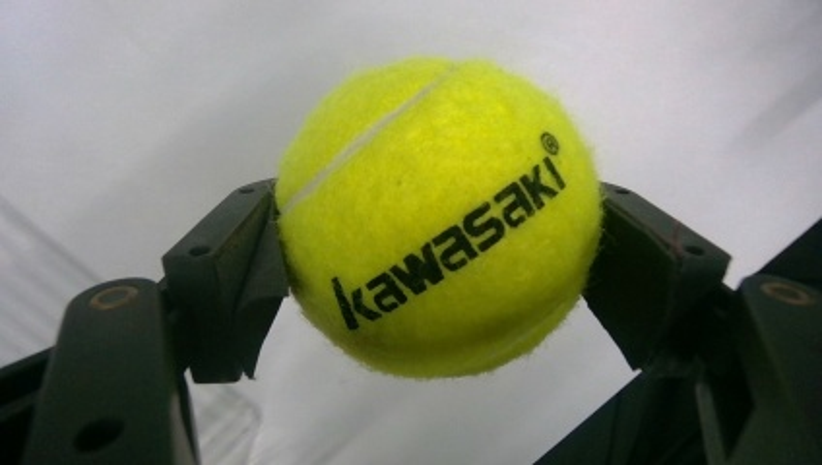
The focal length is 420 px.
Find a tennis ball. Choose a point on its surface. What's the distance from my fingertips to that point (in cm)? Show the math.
Where the fingertips would meet: at (429, 214), depth ≈ 10.8 cm
Tennis ball: at (437, 188), depth ≈ 7.4 cm
Forward = object depth - fingertip depth = 7.4 - 10.8 = -3.4 cm
Right of the fingertips ≈ 0.0 cm
Down from the fingertips ≈ -0.3 cm
Straight-line distance = sqrt(forward^2 + right^2 + down^2) = sqrt((-3.4)^2 + 0.0^2 + (-0.3)^2) = 3.4 cm
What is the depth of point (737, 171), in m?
0.22
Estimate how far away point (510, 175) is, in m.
0.07
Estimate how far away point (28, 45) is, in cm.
16.3
